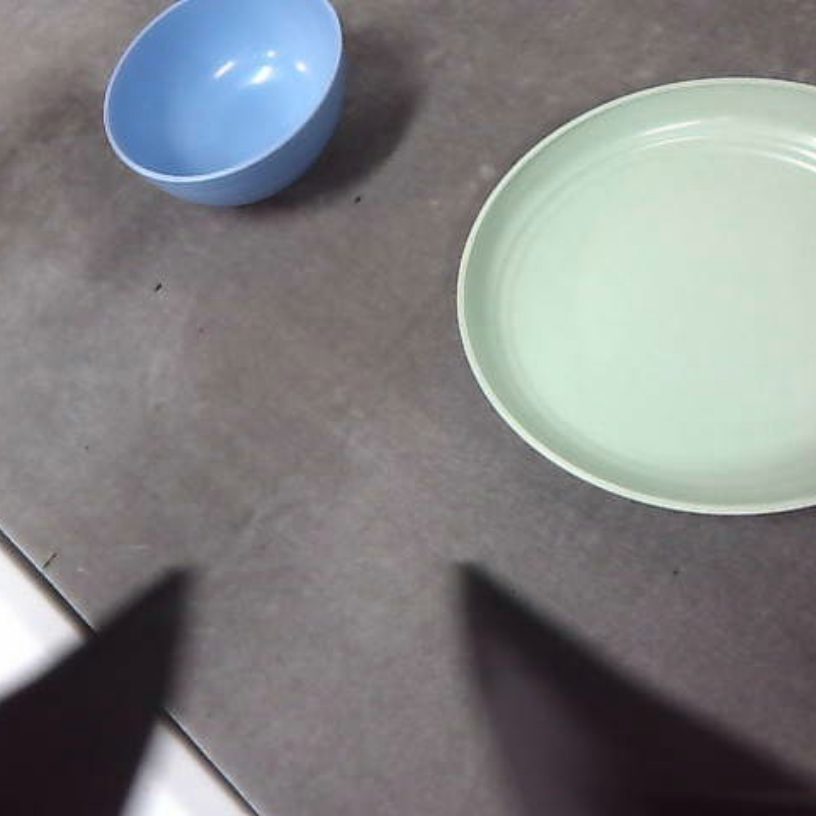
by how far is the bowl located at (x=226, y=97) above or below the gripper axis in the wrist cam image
up by 8 cm
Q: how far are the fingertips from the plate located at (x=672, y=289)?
27 cm
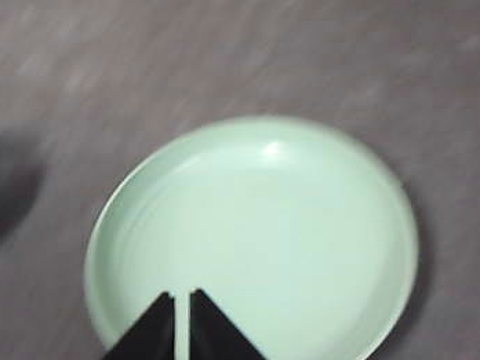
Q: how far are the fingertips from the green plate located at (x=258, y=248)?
28 cm
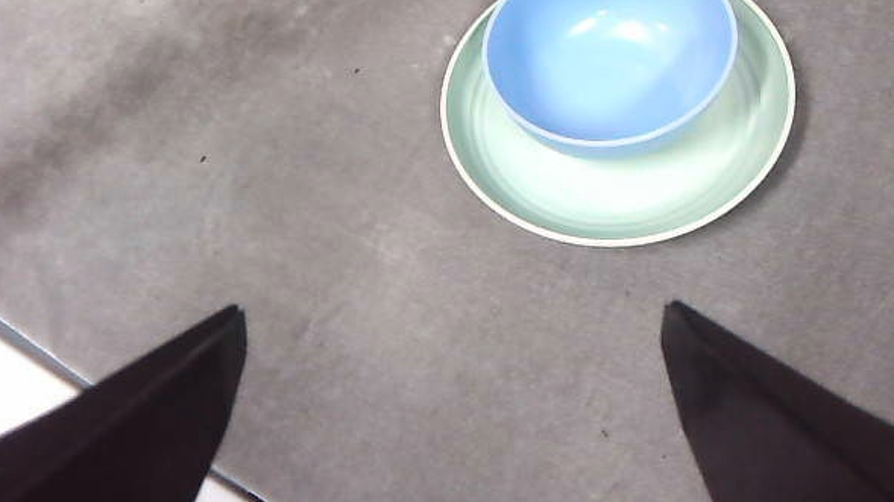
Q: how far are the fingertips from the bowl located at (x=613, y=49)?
35 cm
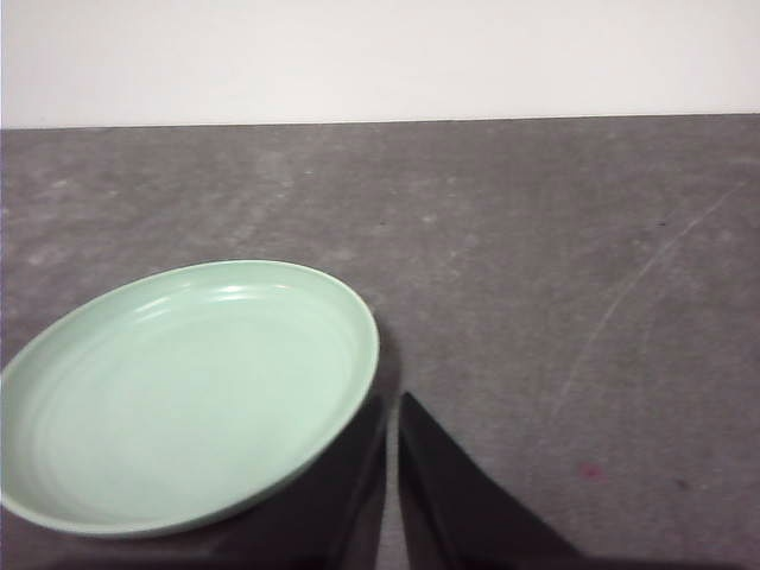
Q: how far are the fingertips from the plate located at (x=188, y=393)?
21 cm
